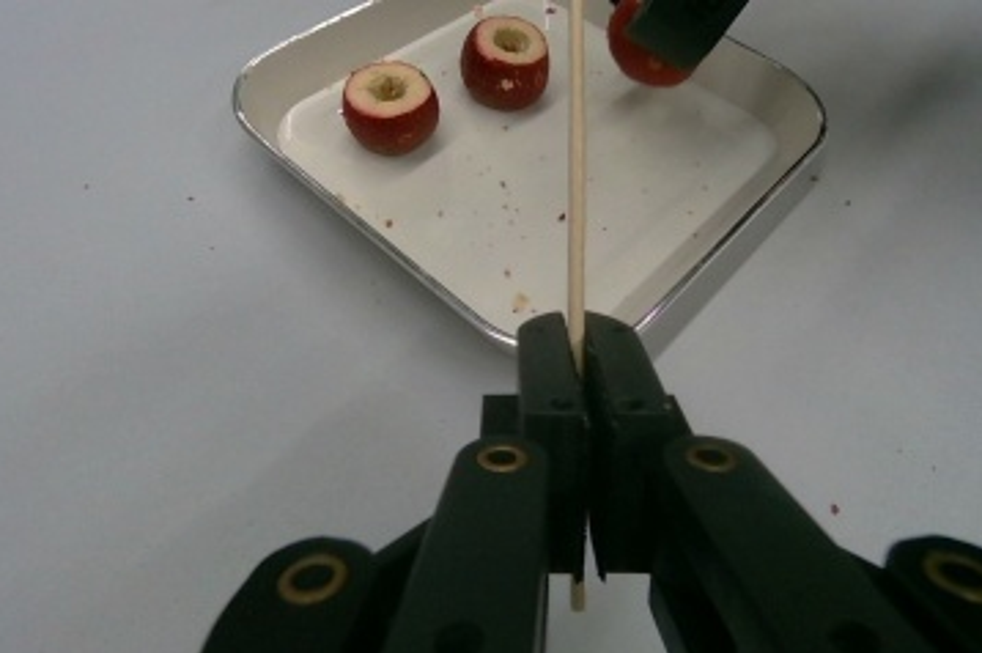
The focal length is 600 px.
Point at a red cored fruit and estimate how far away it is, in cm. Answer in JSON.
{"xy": [390, 111], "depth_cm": 17.7}
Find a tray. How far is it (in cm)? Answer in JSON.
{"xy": [700, 146], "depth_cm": 20.5}
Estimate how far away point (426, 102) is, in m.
0.181
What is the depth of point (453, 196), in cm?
18.4
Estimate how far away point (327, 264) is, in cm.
17.1
